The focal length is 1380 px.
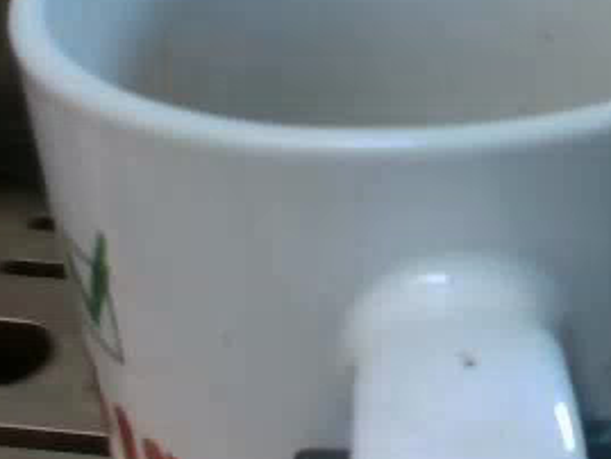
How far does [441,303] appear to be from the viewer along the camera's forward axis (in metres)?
0.111

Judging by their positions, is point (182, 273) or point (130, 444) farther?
point (130, 444)

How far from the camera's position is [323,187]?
11.4 cm

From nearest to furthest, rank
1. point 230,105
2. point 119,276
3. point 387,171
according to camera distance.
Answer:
point 387,171
point 119,276
point 230,105

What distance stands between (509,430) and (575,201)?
0.088ft

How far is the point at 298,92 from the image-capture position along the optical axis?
0.178 meters

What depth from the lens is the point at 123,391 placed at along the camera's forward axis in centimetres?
14.5

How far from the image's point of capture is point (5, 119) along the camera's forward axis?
34.7cm

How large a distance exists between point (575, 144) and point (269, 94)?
0.223ft

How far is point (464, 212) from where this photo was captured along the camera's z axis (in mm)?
114

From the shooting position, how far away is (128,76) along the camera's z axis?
6.23 inches

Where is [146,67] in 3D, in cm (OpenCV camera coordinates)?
(-1.8, -1.9, 16.2)

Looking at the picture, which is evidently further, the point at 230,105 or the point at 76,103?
the point at 230,105

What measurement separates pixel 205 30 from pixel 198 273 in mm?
54

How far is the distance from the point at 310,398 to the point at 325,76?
6.4 cm

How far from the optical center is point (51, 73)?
5.16 inches

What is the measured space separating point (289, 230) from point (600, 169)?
0.027 metres

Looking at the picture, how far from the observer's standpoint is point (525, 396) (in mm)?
100

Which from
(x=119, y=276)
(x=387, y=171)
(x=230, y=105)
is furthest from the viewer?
(x=230, y=105)

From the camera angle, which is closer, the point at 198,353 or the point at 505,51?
the point at 198,353

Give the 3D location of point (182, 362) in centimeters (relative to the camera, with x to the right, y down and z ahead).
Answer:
(-1.1, 1.3, 13.2)

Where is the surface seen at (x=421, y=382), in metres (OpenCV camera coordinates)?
(0.008, 0.011, 0.101)
